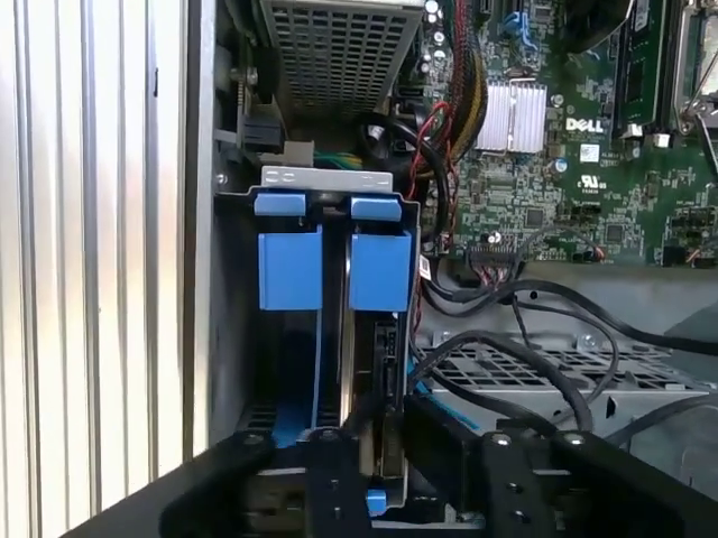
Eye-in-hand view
- What's the distance between the disk @ x=387, y=348 and the perforated grey cage @ x=337, y=45 (centimeters)? Leave out the unit.
= 11.4
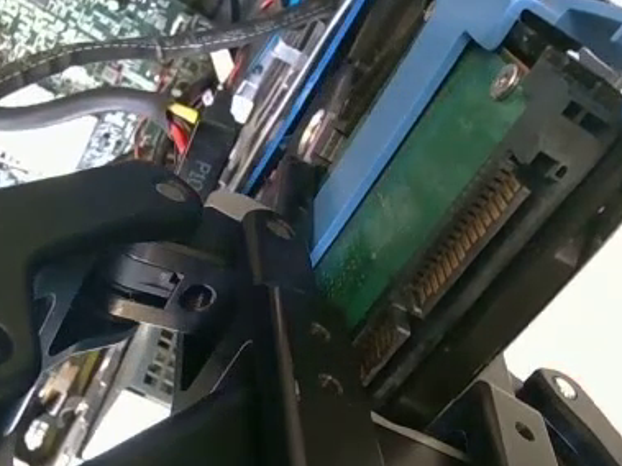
- What's the distance between the surface at x=61, y=394 and the surface at x=378, y=448 (centimeters)? Leave out the unit.
= 35.2
